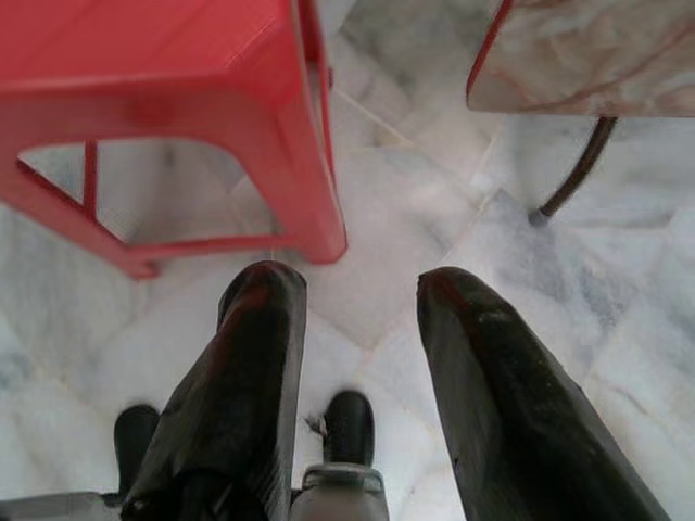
How far is the spot at pixel (106, 333) from where the picture was taken? Answer in cm. Answer: 62.3 cm
Check if the spot at pixel (287, 164) is closer to camera than the spot at pixel (362, 142). Write 1 for yes and 0 for no. Answer: 1
Along the viewing direction, how far away is the thin dark leg located at (577, 173)? Answer in cm. Answer: 59.2 cm
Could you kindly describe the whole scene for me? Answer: Two dark gripper fingers reach in from the bottom of the view, above a floor of whitish and grey marble-look tiles. A red plastic stool stands at the upper left, and at the upper right is the edge of something with a brownish, marbled surface and a thin dark leg below it. Some rounded black parts and grey fittings are also visible near the bottom.
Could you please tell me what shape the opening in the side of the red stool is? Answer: The opening is roughly a trapezoid with rounded upper corners.
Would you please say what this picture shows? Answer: The picture shows a downward view of a pale marble-look floor with a red plastic stool, part of a patterned item with a thin dark leg, and two black gripper fingers in front.
